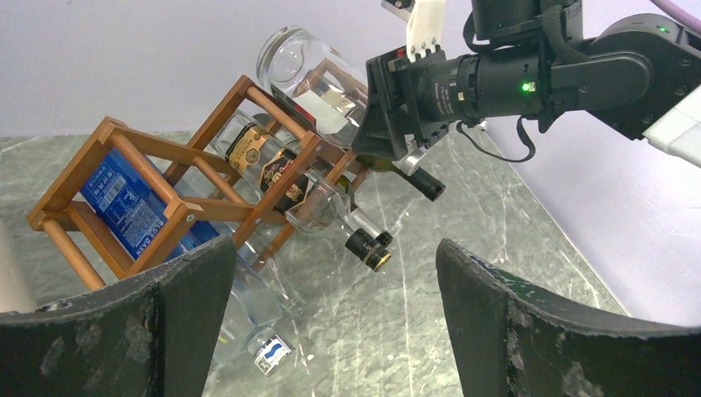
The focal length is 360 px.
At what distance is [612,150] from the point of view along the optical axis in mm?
697

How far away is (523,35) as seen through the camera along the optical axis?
260mm

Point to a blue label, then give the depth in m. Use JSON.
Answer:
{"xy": [125, 203], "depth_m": 0.356}

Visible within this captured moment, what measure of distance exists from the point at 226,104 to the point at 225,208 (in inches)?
5.61

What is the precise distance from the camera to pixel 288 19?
579 mm

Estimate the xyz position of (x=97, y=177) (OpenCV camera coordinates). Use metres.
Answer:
(-0.262, -0.024, 0.367)

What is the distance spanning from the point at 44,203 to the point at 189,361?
325 mm

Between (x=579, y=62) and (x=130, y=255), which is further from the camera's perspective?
(x=130, y=255)

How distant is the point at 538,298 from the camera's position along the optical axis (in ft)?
0.28

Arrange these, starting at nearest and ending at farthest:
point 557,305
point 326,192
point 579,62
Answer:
point 557,305 → point 579,62 → point 326,192

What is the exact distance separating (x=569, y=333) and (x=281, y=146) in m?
0.41

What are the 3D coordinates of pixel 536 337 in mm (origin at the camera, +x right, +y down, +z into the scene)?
(39, 28, 73)

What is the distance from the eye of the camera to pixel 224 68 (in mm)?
605

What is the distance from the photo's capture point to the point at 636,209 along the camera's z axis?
2.206ft

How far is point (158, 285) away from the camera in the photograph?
88 millimetres

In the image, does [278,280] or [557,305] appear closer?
[557,305]

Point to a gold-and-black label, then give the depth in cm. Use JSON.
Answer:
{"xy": [277, 172], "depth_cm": 42.7}

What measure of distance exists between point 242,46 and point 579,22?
491mm

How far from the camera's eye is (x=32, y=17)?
0.46 meters
